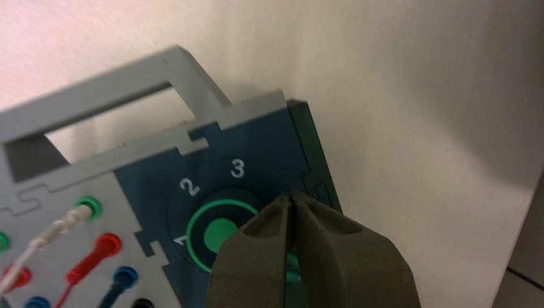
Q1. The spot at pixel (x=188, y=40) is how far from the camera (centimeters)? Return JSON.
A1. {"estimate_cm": 21.5}

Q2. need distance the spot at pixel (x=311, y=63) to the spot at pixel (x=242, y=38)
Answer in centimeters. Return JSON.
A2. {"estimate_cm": 5.8}

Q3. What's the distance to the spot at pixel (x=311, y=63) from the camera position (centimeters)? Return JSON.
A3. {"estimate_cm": 22.2}

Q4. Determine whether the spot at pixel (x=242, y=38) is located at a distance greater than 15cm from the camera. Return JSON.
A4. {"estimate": true}

